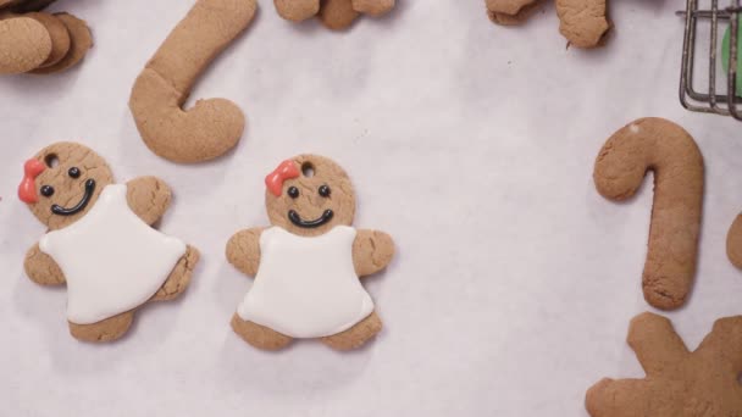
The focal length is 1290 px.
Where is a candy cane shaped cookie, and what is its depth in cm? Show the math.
Location: (666, 206)
Edges: (642, 118), (679, 306)
Size in the image = √((679 − 642)² + (306 − 118)²) = 192 px
Real size ≈ 9.3 cm
Distance from the camera = focal length × real size / size in the image = 1290 × 9.3 / 192 = 62.5 cm
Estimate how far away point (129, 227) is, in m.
0.641
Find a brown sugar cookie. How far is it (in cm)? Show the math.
Location: (101, 240)
Edges: (48, 148), (138, 306)
Size in the image = √((138 − 48)² + (306 − 148)²) = 182 px
Real size ≈ 9.1 cm
Distance from the camera = focal length × real size / size in the image = 1290 × 9.1 / 182 = 64.5 cm
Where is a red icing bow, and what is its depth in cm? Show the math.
Location: (29, 181)
Edges: (26, 201), (34, 160)
Size in the image = √((34 − 26)² + (201 − 160)²) = 42 px
Real size ≈ 2.1 cm
Distance from the camera = focal length × real size / size in the image = 1290 × 2.1 / 42 = 64.5 cm
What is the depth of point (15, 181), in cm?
66.6
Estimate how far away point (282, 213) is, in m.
0.637
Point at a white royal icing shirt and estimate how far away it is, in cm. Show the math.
Location: (110, 259)
Edges: (67, 318), (145, 223)
Size in the image = √((145 − 67)² + (318 − 223)²) = 123 px
Real size ≈ 6.1 cm
Distance from the camera = focal length × real size / size in the image = 1290 × 6.1 / 123 = 64.0 cm
